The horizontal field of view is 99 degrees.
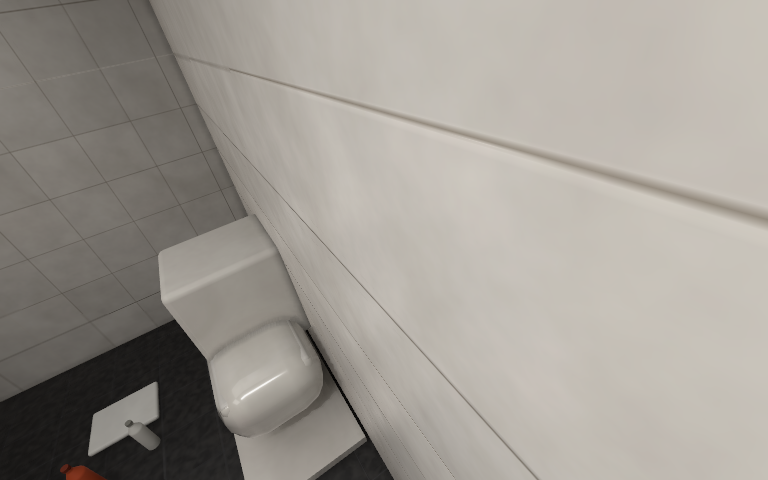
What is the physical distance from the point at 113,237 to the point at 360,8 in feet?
9.060

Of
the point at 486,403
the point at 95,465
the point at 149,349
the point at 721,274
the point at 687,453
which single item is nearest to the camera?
the point at 721,274

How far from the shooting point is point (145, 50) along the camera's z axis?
6.420 ft

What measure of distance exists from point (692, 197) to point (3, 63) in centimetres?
273.7

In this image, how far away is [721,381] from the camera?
130 millimetres

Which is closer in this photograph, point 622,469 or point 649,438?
point 649,438

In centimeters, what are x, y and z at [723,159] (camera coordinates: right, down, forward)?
(10.4, -2.5, 10.2)

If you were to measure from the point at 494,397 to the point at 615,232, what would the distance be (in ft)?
0.726

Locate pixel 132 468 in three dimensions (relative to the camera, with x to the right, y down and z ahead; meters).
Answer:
(-1.394, 1.266, 1.836)

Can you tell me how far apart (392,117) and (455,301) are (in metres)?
0.162

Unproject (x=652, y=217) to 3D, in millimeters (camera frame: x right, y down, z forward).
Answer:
(102, -9, 126)

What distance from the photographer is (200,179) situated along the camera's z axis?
7.907 ft

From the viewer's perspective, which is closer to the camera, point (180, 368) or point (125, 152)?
point (125, 152)

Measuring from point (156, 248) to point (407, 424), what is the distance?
2476mm

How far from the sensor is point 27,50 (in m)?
1.718

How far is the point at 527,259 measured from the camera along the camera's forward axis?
0.192 m

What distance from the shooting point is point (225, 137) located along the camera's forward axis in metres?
1.477

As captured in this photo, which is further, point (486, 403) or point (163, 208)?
point (163, 208)

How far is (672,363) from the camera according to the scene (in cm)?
14.4

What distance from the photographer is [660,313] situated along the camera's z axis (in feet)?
0.457

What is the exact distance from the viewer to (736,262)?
0.361 feet

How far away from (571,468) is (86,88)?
2678 millimetres

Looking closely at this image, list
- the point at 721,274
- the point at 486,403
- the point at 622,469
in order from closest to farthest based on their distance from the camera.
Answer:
1. the point at 721,274
2. the point at 622,469
3. the point at 486,403
